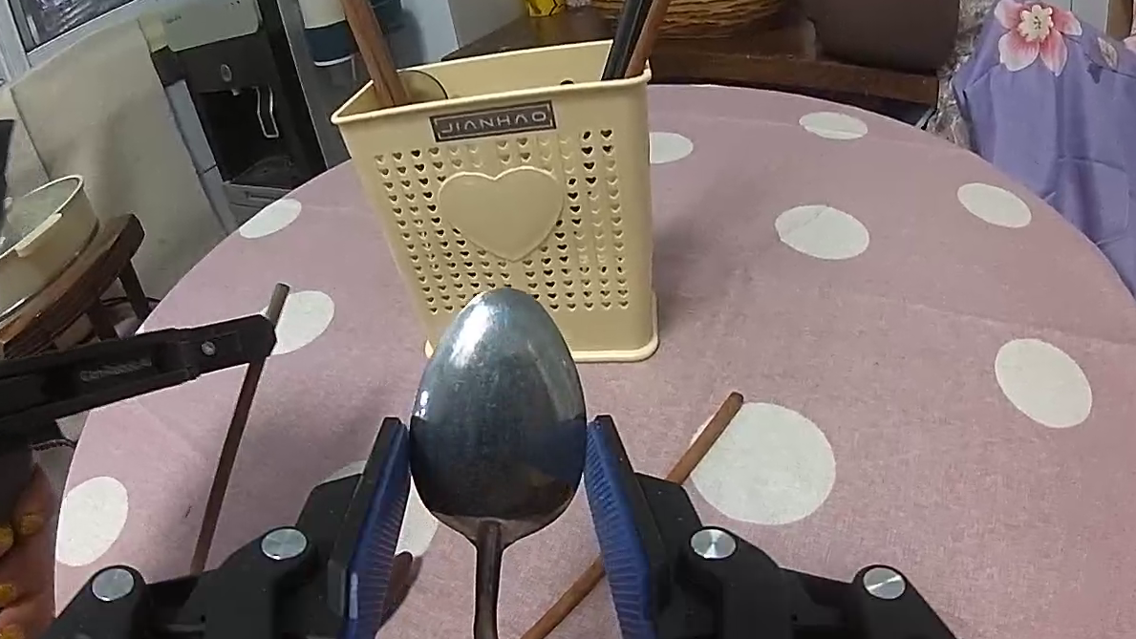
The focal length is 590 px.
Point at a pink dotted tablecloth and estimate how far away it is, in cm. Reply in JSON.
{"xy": [927, 480], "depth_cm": 20.3}
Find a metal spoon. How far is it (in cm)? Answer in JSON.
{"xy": [497, 423], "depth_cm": 11.2}
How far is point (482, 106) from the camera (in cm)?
23.4
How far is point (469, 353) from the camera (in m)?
0.119
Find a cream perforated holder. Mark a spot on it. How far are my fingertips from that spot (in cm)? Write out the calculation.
Where the fingertips would meet: at (502, 446), depth: about 12.9 cm
Cream perforated holder: at (506, 213), depth: about 26.6 cm
Ahead = object depth - fingertip depth = 26.6 - 12.9 = 13.7 cm
Right of the fingertips: about 0.3 cm
Down from the fingertips: about -6.9 cm
Distance = sqrt(ahead^2 + right^2 + down^2) = sqrt(13.7^2 + 0.3^2 + (-6.9)^2) = 15.3 cm
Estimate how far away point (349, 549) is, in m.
0.075
